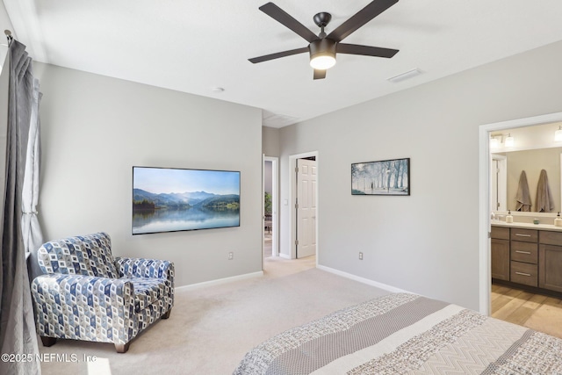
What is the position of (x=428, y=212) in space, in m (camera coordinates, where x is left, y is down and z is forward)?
(-1.84, 0.32, 3.49)

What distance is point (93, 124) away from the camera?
10.8 ft

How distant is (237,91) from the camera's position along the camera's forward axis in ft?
12.5

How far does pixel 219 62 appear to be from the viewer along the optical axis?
9.72 feet

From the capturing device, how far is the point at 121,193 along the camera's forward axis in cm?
345

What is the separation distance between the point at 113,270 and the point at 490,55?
4.43 m

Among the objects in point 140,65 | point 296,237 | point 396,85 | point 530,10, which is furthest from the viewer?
point 296,237

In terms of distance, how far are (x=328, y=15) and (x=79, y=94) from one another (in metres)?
2.89

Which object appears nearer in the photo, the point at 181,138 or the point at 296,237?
the point at 181,138

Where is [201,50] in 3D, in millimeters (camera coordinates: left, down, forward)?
(767, -1323, 2713)

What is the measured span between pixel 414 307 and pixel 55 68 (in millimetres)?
4154

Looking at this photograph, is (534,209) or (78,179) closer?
(78,179)

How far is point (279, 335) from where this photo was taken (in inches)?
57.0

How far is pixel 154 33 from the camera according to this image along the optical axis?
243cm

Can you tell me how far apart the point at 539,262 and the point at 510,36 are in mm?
2925

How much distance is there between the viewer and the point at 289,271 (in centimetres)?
483

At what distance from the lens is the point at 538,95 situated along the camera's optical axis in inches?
105

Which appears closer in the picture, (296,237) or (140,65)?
(140,65)

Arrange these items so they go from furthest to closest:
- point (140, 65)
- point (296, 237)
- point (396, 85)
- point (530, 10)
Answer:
1. point (296, 237)
2. point (396, 85)
3. point (140, 65)
4. point (530, 10)

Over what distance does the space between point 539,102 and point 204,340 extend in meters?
3.84

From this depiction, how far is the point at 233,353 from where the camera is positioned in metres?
2.36

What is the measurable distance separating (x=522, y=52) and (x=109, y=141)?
4527mm

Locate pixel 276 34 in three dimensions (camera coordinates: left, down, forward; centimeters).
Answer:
(4, -132, 244)
